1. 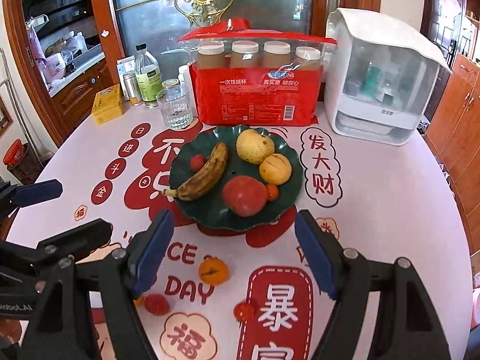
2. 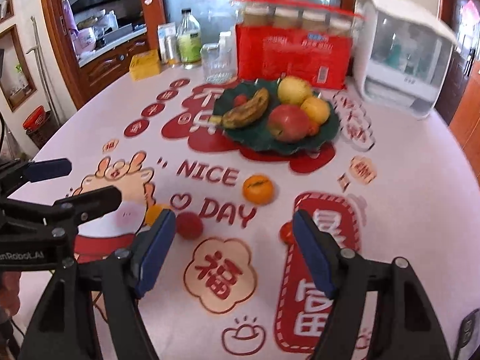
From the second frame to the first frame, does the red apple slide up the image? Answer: no
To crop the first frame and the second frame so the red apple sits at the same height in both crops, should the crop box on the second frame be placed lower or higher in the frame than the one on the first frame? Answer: higher
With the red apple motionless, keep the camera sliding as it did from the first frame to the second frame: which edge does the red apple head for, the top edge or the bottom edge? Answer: the top edge
